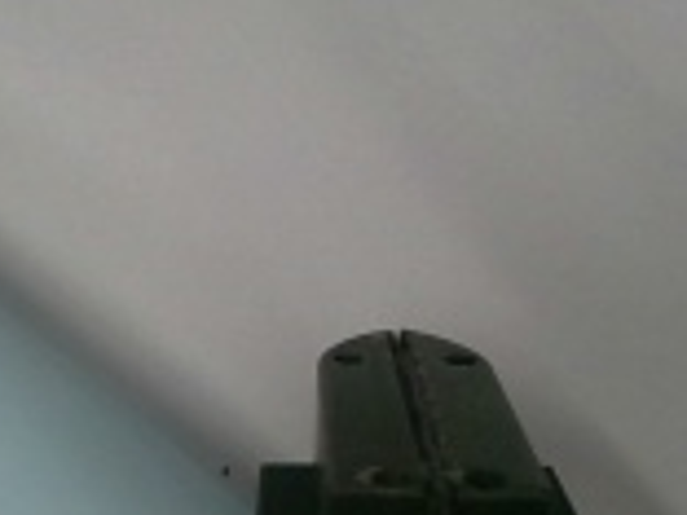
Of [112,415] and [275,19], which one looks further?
[275,19]

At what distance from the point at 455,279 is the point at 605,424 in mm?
27

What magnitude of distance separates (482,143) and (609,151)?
1.8 centimetres

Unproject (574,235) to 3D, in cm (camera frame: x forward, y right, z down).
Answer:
(13.3, 3.1, -0.3)

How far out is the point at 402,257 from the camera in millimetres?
132

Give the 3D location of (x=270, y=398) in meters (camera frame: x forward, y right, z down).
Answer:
(0.126, -0.010, 0.019)

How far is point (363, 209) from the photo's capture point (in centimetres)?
13.5

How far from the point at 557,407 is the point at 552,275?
1.8cm

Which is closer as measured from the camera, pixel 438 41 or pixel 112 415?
pixel 112 415

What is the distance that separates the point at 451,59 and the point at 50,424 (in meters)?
0.076

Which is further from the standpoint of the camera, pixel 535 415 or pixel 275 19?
pixel 275 19

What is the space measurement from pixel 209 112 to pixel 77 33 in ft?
0.082

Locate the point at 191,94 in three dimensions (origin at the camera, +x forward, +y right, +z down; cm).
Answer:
(14.2, -2.2, -2.4)

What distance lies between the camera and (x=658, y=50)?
142 millimetres

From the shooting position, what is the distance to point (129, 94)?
14.2cm

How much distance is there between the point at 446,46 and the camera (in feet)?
0.470

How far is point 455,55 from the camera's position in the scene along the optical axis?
0.143 metres

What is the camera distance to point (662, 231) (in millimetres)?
133

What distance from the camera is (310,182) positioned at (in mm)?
136

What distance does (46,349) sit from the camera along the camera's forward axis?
0.415ft

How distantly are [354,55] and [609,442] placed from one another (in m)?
0.066
